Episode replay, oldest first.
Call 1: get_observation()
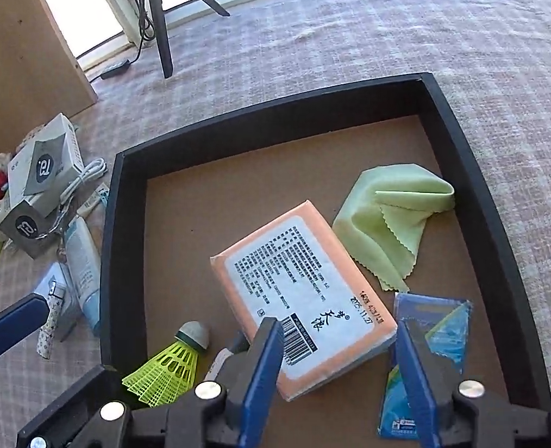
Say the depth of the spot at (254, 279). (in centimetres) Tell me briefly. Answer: Roughly 21.7cm from the viewpoint.
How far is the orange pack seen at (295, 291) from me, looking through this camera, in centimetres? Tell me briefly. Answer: I'd say 20.7cm.
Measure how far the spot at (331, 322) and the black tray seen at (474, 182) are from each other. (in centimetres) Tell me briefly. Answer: Estimated: 14.1cm.
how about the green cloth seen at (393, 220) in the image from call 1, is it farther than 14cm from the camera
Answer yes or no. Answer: yes
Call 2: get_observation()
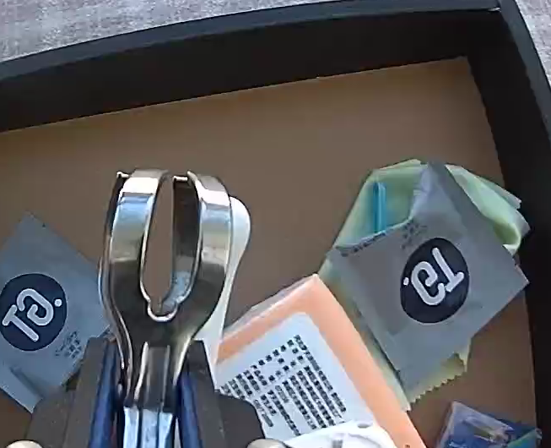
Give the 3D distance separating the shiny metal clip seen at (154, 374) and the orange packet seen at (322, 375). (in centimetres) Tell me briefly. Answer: approx 9.3cm
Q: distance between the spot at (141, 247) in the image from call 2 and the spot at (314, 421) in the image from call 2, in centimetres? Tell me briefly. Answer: About 10.4cm.
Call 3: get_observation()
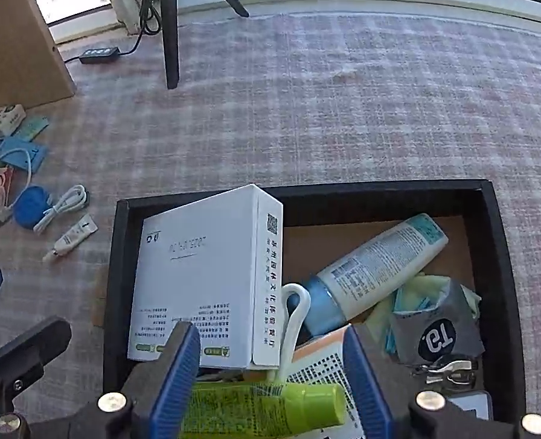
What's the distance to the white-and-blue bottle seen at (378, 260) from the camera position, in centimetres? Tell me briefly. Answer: Estimated at 27.7cm.
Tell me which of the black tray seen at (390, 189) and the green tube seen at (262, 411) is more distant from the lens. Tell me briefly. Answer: The black tray is the farther one.
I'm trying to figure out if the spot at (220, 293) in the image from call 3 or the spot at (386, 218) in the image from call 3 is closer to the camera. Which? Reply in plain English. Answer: Going with the spot at (220, 293) in the image from call 3.
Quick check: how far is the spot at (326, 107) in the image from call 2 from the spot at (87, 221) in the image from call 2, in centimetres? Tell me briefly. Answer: That's roughly 12.8cm.
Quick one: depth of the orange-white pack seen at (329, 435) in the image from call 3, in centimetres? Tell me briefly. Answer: The depth is 21.1cm.
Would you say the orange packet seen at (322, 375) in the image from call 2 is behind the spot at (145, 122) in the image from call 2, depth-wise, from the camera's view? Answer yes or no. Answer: no
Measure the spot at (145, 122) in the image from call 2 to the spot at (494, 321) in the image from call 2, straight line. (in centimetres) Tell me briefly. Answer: Best guess: 19.8cm.
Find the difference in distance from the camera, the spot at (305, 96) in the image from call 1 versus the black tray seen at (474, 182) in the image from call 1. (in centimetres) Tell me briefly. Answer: Looks like 7.2cm.
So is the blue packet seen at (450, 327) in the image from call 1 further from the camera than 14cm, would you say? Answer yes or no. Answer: yes
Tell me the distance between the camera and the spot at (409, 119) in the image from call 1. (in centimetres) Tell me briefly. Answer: Looks like 29.5cm.
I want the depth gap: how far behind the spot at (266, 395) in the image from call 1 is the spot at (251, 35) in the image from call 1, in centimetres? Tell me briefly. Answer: My estimate is 33.5cm.
